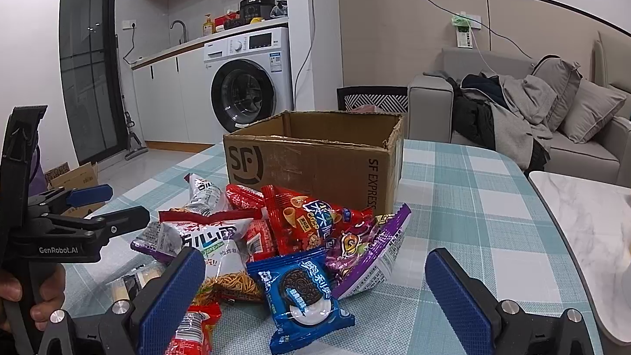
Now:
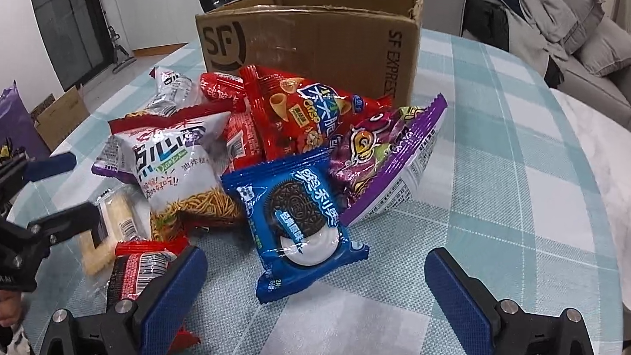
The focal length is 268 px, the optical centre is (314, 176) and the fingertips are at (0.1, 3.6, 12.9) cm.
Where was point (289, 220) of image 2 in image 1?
[296, 294]
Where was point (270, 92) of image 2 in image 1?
[283, 206]
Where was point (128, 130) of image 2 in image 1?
[175, 221]
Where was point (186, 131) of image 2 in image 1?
[223, 229]
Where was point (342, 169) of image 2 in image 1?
[335, 262]
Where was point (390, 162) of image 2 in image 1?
[367, 255]
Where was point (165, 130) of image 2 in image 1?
[206, 226]
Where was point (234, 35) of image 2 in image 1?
[254, 156]
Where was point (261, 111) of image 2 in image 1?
[276, 220]
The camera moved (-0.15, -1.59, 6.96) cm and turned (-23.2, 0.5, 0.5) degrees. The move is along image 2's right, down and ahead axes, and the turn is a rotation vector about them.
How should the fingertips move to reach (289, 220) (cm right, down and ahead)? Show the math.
Same point in image 1: (296, 294)
Lens distortion: too large to triangulate
Estimated depth: about 13.4 cm
Right of the camera = (x - centre x) * depth / focal length = (289 - 314) * 13.4 / 268 = -1.2 cm
Down from the camera = (y - centre y) * depth / focal length = (220 - 176) * 13.4 / 268 = 2.2 cm
From the fingertips = (right, down, depth) - fingertips = (-1.2, 2.2, 13.4) - (0.1, 3.6, 12.9) = (-1.3, -1.4, 0.5) cm
Would closing now pinch that exact spot? maybe
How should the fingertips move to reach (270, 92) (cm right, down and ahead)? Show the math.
Same point in image 1: (283, 206)
Lens distortion: small
With the camera's turn undone = (283, 206) rotated by (23.2, -0.5, -0.5) degrees = (279, 95)
Shift in x = 279 - 270 = 9 px, too small to triangulate
Estimated depth: about 17.2 cm
Right of the camera: about -3.0 cm
Down from the camera: about -5.7 cm
From the fingertips = (right, down, depth) - fingertips = (-3.0, -5.7, 17.2) - (0.1, 3.6, 12.9) = (-3.1, -9.3, 4.3) cm
Would closing now pinch that exact spot? no
